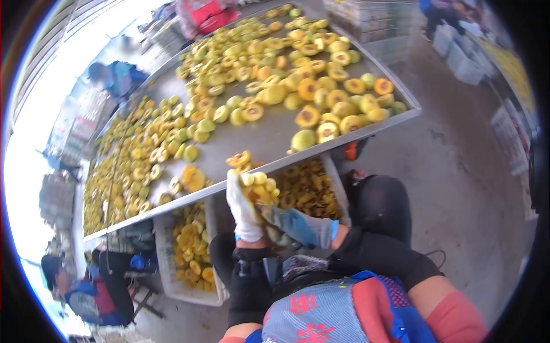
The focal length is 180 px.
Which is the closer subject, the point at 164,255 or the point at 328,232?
the point at 328,232

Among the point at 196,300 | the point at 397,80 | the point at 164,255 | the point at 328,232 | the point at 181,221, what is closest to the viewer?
the point at 328,232

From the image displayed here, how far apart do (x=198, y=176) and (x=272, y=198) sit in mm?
265

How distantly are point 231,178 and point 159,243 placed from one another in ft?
2.19

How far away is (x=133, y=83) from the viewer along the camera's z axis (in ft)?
3.46

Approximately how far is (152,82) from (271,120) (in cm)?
110.8

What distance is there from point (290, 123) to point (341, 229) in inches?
12.91

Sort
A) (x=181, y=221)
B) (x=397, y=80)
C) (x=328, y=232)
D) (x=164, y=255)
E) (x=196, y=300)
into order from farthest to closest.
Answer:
1. (x=181, y=221)
2. (x=164, y=255)
3. (x=196, y=300)
4. (x=397, y=80)
5. (x=328, y=232)

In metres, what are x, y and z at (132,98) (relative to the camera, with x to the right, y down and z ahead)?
(-1.110, -0.550, 0.967)

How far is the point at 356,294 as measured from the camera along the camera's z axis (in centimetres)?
18.7

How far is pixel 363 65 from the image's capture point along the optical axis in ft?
1.62

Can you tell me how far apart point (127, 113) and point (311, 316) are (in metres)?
1.51

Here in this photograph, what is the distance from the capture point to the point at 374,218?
11.26 inches

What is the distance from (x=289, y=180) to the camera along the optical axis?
0.66 metres

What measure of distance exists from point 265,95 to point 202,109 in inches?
10.29

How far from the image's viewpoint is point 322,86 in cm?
46.4

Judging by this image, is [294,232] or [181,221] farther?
[181,221]

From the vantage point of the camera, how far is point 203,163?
1.836ft

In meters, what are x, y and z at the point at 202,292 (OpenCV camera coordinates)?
(-0.326, 0.563, 0.606)

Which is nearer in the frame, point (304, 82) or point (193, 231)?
point (304, 82)

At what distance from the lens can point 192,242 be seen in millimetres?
592

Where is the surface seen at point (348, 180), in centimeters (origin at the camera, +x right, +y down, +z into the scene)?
(35.1, 5.7, 78.8)

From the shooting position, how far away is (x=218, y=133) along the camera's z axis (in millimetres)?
576
